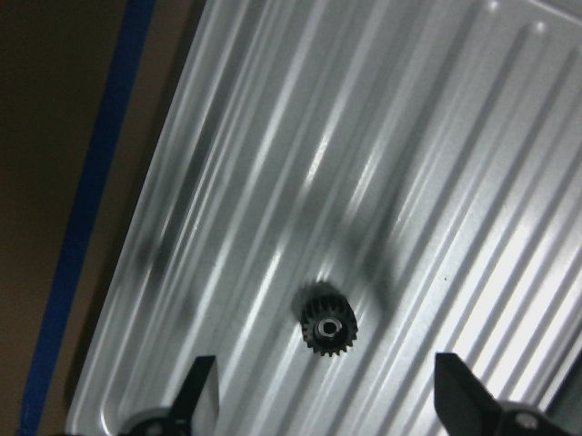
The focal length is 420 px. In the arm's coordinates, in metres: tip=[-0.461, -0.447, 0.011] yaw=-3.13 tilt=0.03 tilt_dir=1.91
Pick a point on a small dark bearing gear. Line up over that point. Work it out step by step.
Small dark bearing gear: pixel (328, 320)
Going straight down, the gripper lands at: (321, 354)
Gap right in the image ≈ 0.002 m
Gap up in the image ≈ 0.019 m
Image right, in the arm's axes = (cos(yaw), sin(yaw)) = (cos(-3.13), sin(-3.13)) = (-1.000, -0.012)
Image up, in the arm's axes = (-sin(yaw), cos(yaw)) = (0.012, -1.000)
Move = gap right × image right + gap up × image up = 0.002 × (-1.000, -0.012) + 0.019 × (0.012, -1.000) = (-0.002, -0.019) m
Goal = tip + move = (-0.461, -0.447) + (-0.002, -0.019) = (-0.463, -0.466) m
Length of the move = √((-0.002)² + (-0.019)²) = 0.019 m
Lined up before moving (within 0.02 m)? 0.019 < 0.02, so yes
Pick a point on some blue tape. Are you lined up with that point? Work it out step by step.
Blue tape: pixel (125, 43)
Going straight down, the gripper lands at: (321, 354)
Gap right in the image ≈ -0.070 m
Gap up in the image ≈ 0.124 m
Image right, in the arm's axes = (cos(yaw), sin(yaw)) = (cos(-3.13), sin(-3.13)) = (-1.000, -0.012)
Image up, in the arm's axes = (-sin(yaw), cos(yaw)) = (0.012, -1.000)
Move = gap right × image right + gap up × image up = -0.070 × (-1.000, -0.012) + 0.124 × (0.012, -1.000) = (0.071, -0.123) m
Goal = tip + move = (-0.461, -0.447) + (0.071, -0.123) = (-0.390, -0.570) m
Length of the move = √(0.071² + (-0.123)²) = 0.142 m
Lined up (within 0.02 m)? 0.142 ≥ 0.02, so no
